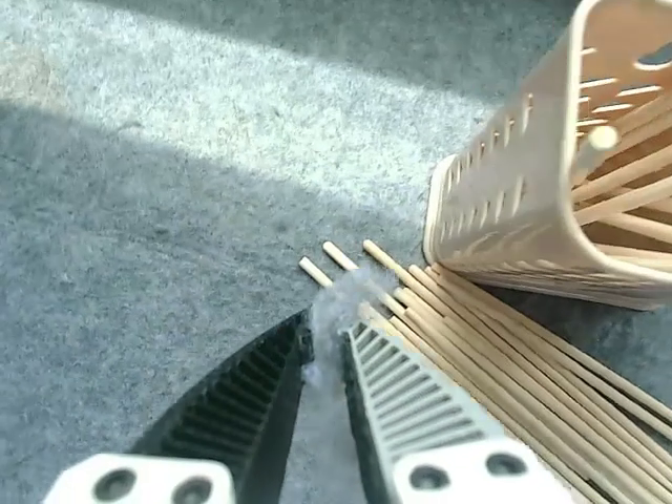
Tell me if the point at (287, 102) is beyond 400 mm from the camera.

no

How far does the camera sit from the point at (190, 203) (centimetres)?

About 27.2 cm.

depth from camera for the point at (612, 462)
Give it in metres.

Looks like 0.260 m.

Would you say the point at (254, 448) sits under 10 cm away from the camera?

yes

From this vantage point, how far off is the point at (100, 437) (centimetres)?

I'd estimate 25.8 cm.

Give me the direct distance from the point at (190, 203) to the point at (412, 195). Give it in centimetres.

About 12.8 cm, straight-line.

